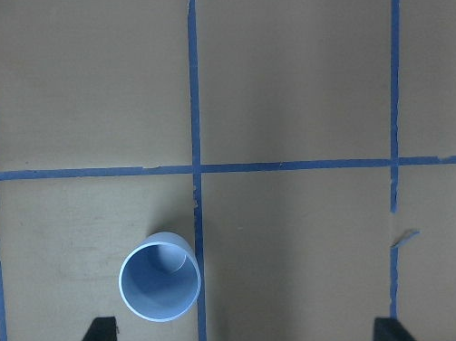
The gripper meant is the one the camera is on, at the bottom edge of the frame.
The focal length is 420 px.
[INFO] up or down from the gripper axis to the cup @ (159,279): Down.
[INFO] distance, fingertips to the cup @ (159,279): 0.347 meters.
